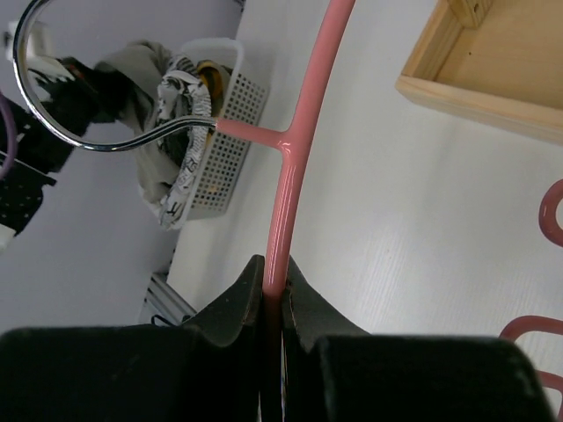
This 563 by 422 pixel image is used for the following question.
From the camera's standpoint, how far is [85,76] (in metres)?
0.465

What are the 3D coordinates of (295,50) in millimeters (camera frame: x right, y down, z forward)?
(25, -299, 627)

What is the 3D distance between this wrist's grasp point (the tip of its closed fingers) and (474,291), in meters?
0.289

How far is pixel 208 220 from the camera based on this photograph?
734mm

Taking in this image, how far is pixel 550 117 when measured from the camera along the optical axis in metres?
0.287

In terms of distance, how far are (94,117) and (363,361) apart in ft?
1.840

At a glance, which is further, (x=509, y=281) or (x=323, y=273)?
(x=323, y=273)

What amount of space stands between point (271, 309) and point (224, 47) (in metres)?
0.619

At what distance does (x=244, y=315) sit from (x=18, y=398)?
0.057 m

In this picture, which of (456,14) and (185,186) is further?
(185,186)

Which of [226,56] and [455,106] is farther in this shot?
[226,56]

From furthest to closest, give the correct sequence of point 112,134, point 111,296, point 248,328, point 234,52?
1. point 111,296
2. point 112,134
3. point 234,52
4. point 248,328

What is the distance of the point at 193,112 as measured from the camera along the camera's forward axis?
0.526 m

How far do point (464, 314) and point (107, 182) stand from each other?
731 millimetres

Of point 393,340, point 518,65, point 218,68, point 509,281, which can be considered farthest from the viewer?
point 218,68

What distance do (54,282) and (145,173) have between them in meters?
0.354

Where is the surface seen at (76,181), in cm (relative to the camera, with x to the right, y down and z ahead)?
(-43.5, -6.9, 72.6)

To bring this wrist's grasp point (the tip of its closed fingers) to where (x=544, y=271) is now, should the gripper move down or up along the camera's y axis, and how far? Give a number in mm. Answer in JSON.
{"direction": "down", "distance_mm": 32}

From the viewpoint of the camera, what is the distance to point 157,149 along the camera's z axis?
581 millimetres

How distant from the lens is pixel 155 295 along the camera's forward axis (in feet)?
2.763

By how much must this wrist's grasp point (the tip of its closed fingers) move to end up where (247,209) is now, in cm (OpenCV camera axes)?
(-5.9, -2.8, 49.6)

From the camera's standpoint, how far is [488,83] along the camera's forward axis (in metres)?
0.370

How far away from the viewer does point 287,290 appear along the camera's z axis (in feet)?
0.334

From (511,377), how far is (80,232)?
0.862 m

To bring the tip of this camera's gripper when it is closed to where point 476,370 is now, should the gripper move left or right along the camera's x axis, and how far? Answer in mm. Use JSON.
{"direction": "right", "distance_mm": 22}

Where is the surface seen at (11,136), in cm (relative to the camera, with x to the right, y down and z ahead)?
(-31.6, -9.1, 40.0)

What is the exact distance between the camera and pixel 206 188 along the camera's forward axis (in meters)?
0.626
